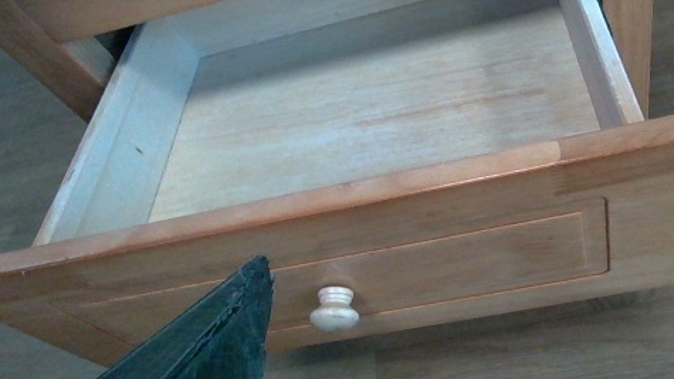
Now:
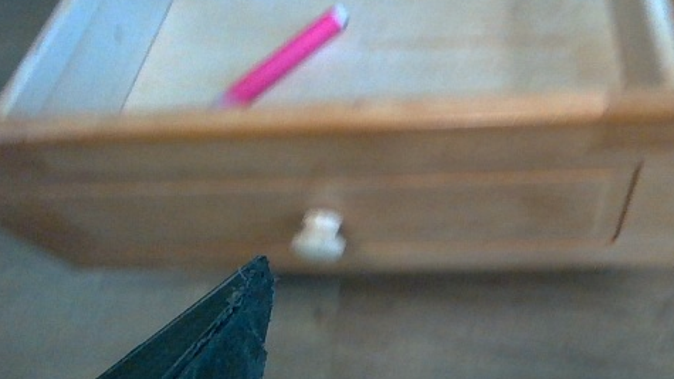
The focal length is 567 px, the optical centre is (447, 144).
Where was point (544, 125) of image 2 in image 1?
[510, 177]
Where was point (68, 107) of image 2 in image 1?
[100, 224]
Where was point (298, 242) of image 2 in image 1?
[315, 313]
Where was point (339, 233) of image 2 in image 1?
[352, 303]
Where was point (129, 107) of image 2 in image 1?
[155, 213]
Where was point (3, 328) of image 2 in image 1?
out of view
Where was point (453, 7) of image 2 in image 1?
[434, 78]
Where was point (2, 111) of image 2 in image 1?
[45, 236]
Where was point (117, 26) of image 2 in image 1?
[135, 144]
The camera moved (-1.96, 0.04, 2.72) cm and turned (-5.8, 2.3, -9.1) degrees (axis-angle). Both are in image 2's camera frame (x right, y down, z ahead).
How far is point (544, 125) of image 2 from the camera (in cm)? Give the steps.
Same point in image 1: (510, 177)
Lens distortion: small
Without the rotation = (510, 177) rotated by (5.8, -2.3, 9.1) degrees = (486, 127)
Parallax in x = 486 - 544 = -58 px
Pixels from centre = 486 - 447 = 39 px
Depth = (focal length * move right - pixels from centre * move ahead) / parallax = (567 * (-1.96) - 39 * 2.72) / (-58) = (-1111.32 - 106.08) / (-58) = -1217.4 / (-58) = 21.0 cm
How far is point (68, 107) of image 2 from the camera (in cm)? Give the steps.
Same point in image 1: (100, 224)
Lens distortion: small
Without the rotation = (100, 224) rotated by (5.8, -2.3, 9.1) degrees = (66, 109)
Parallax in x = 66 - 68 = -2 px, too small to triangulate
Depth ~ 32.2 cm
